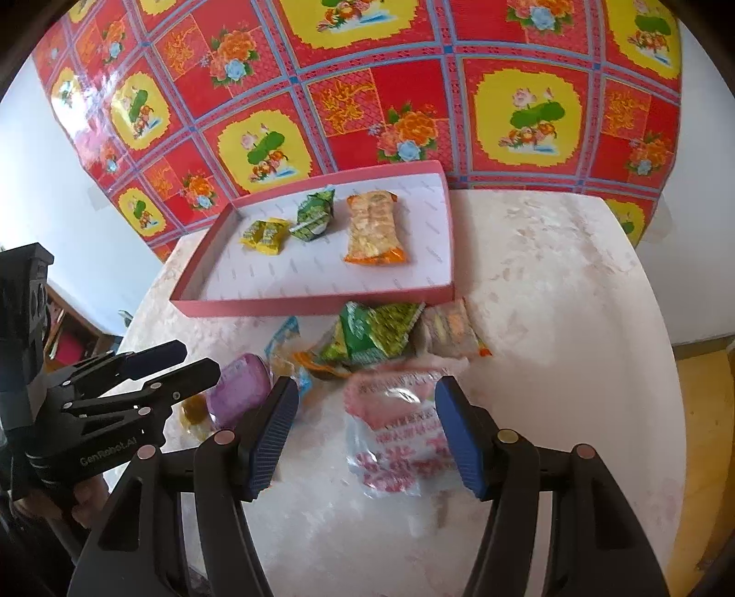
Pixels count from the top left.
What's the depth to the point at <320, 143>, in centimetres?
26.5 cm

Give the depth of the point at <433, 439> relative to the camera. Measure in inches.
4.9 in

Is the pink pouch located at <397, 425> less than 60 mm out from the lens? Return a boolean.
false

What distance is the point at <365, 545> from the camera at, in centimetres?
12.1 cm

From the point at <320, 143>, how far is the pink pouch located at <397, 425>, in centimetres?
27.8 cm

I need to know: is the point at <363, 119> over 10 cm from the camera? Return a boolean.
true

